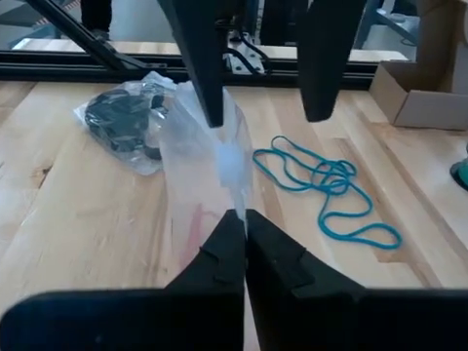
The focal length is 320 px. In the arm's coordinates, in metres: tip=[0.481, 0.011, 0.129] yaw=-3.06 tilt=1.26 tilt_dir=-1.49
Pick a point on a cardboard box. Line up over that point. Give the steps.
Cardboard box: pixel (454, 59)
Where the gripper would land: below the image
Gap right in the image ~ 0.271 m
Gap up in the image ~ 0.302 m
Image right, in the arm's axes = (cos(yaw), sin(yaw)) = (cos(-3.06), sin(-3.06)) = (-0.997, -0.082)
Image up, in the arm's axes = (-sin(yaw), cos(yaw)) = (0.082, -0.997)
Move = gap right * image right + gap up * image up = 0.271 * (-0.997, -0.082) + 0.302 * (0.082, -0.997) = (-0.245, -0.323) m
Target = tip + move = (0.481, 0.011) + (-0.245, -0.323) = (0.236, -0.312) m
Length of the move = sqrt((-0.245)**2 + (-0.323)**2) = 0.405 m
Lined up to begin with (within 0.02 m)? 0.405 >= 0.02, so no
